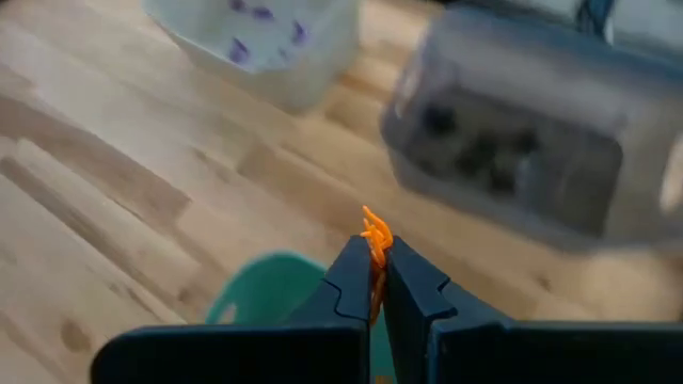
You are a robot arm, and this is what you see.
Looking through the camera, the spot at (134, 269) is about 12 inches away.
From the viewpoint of this photo, the spot at (247, 274) is 9 inches away.
The distance between the lens and the spot at (429, 42) is 11 inches.
For the spot at (193, 127) versus the spot at (573, 303), the deeper object is the spot at (193, 127).
Along the camera's viewing axis, the spot at (81, 294) is 12 inches out.
Between the spot at (573, 303) and the spot at (247, 274), the distance is 10 inches.
